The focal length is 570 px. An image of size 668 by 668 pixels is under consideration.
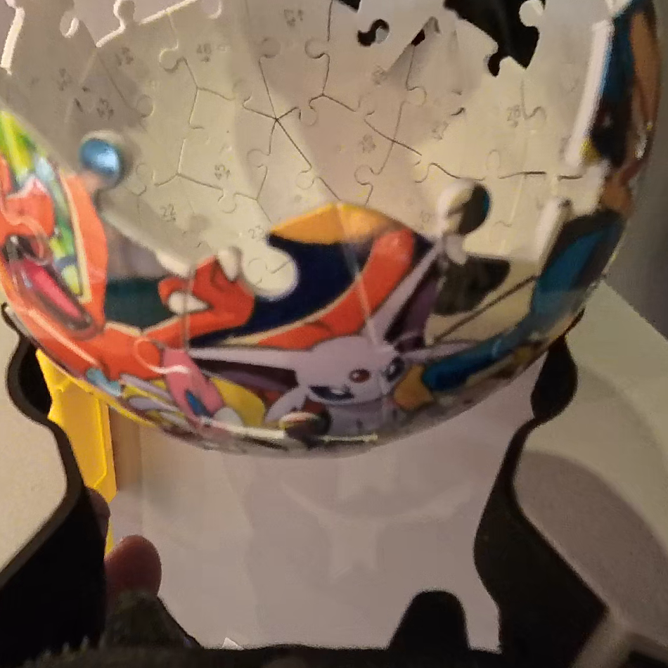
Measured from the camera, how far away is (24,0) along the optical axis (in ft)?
0.356

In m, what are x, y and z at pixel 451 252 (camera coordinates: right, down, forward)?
(0.012, -0.009, 0.061)

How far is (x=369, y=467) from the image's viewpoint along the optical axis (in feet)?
0.853

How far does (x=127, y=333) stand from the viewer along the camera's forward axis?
0.066 meters

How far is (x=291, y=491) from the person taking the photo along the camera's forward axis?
0.289 metres

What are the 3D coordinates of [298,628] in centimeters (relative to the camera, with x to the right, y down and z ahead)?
(-2.4, 17.4, 35.1)

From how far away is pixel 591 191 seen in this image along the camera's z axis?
0.068 m

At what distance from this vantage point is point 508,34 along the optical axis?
0.462 ft

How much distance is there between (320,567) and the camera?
311 millimetres

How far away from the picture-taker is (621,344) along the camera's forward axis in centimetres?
9.9

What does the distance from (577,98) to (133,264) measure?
0.319 feet

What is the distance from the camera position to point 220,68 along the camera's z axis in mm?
160

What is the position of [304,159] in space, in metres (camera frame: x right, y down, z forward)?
(-0.010, -0.057, 0.176)
